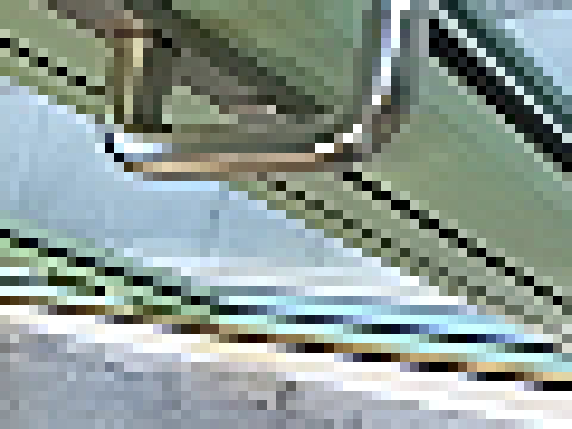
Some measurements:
Depth estimate for the point at (367, 233), please. (in inches) A rough figure will do.
approximately 25 inches
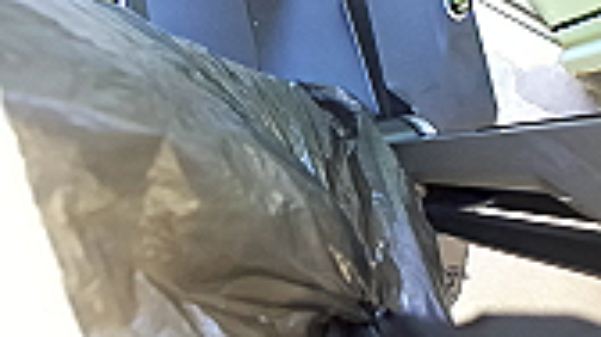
Depth estimate for the point at (452, 62), please. (in inches) A rough figure will do.
approximately 22 inches
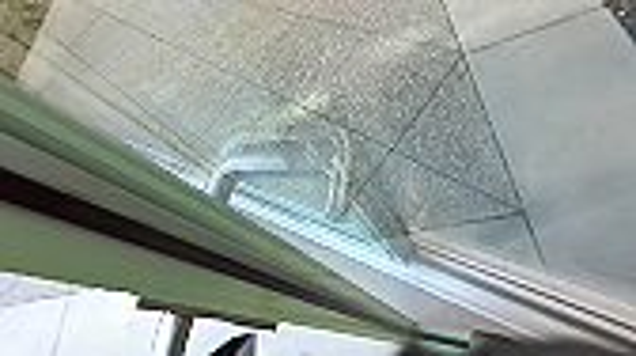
Depth estimate for the point at (96, 157), please. (in inches) A rough figure will do.
approximately 5 inches
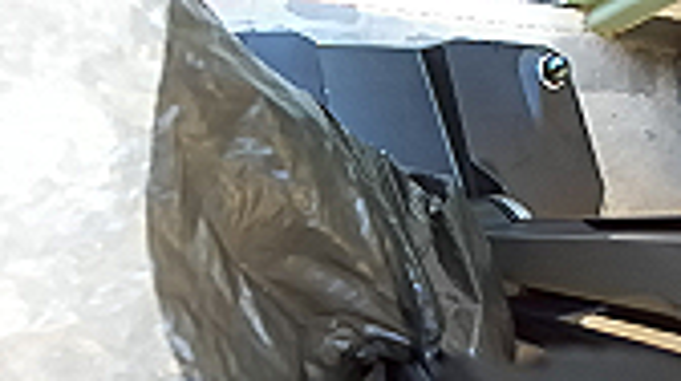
Depth estimate for the point at (626, 164), please. (in inches) A rough figure will do.
approximately 40 inches
